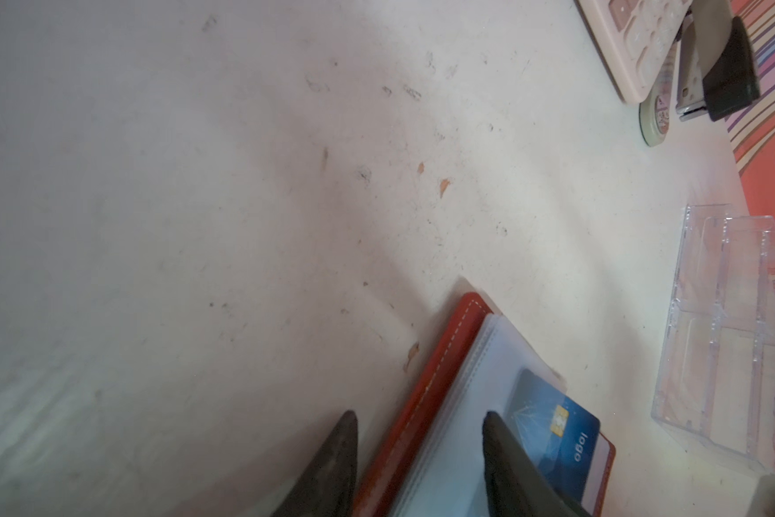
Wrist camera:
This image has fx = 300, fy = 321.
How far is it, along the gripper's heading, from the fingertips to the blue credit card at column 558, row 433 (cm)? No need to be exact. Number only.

2

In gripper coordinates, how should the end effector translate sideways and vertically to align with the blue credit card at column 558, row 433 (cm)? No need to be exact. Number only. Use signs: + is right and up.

6, -3

